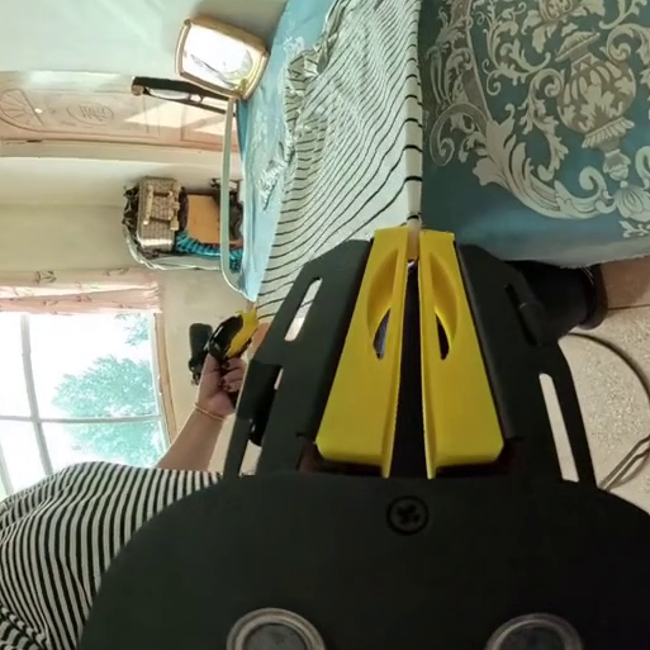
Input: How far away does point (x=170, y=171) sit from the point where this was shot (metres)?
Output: 3.187
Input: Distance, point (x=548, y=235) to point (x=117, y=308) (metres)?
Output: 4.625
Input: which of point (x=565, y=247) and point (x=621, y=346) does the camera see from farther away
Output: point (x=621, y=346)
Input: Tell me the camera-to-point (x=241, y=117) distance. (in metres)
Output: 1.844
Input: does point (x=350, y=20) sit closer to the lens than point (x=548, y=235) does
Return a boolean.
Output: false
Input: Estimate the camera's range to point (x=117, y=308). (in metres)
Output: 4.048
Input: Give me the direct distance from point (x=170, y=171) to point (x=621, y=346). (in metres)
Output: 3.723
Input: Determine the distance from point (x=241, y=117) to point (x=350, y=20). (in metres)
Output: 1.371
